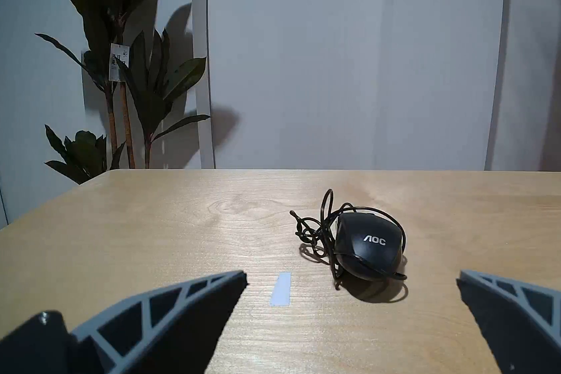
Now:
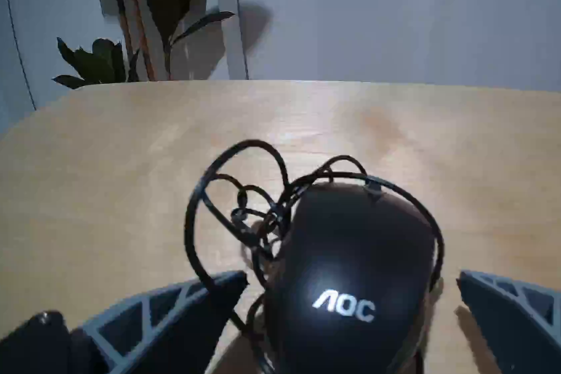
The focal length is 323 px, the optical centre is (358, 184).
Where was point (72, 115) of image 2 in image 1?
[124, 189]
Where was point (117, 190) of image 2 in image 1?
[208, 231]
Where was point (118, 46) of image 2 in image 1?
[102, 139]
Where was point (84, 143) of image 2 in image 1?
[156, 207]
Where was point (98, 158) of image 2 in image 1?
[177, 215]
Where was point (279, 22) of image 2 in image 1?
[247, 124]
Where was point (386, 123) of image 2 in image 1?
[362, 192]
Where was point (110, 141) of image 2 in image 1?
[177, 206]
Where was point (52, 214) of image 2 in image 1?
[164, 244]
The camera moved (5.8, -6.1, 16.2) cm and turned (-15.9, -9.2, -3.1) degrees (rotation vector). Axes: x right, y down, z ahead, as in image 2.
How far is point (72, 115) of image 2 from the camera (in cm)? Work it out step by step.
Same point in image 1: (124, 189)
Lens distortion: too large to triangulate
Depth: about 32.5 cm
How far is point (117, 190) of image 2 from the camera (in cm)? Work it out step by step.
Same point in image 1: (208, 231)
Lens distortion: too large to triangulate
Depth: about 20.5 cm
